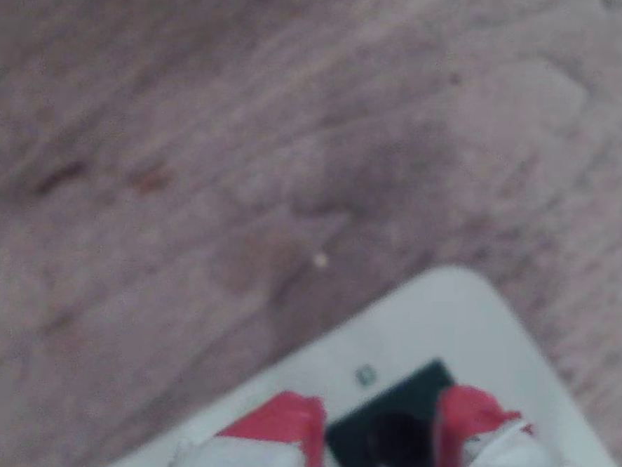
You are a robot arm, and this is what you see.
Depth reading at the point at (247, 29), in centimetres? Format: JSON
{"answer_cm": 28.8}
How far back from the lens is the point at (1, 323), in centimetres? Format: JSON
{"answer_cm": 26.7}
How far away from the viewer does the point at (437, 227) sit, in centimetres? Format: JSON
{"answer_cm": 24.3}
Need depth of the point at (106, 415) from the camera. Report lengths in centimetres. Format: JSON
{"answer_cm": 24.5}
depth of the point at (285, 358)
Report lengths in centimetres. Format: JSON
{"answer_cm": 23.7}
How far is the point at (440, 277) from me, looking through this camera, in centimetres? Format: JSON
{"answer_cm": 23.6}
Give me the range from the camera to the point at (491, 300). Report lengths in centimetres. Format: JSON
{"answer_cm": 22.9}
